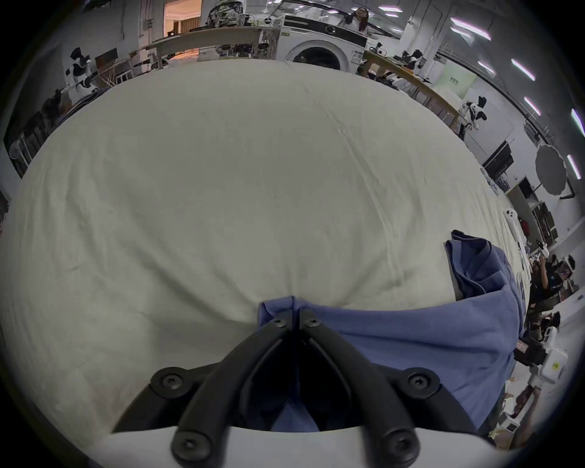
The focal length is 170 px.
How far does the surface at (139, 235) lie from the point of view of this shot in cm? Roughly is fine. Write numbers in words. nine centimetres
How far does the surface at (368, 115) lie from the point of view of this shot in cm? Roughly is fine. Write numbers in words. twenty-six centimetres
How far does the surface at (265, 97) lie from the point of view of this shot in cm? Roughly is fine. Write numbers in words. twenty-one centimetres
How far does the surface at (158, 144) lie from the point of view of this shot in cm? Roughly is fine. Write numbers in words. thirteen centimetres
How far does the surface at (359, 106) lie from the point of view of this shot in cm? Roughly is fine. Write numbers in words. twenty-seven centimetres
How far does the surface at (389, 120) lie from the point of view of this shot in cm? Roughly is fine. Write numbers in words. twenty-eight centimetres
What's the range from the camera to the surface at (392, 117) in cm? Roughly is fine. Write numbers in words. thirty centimetres
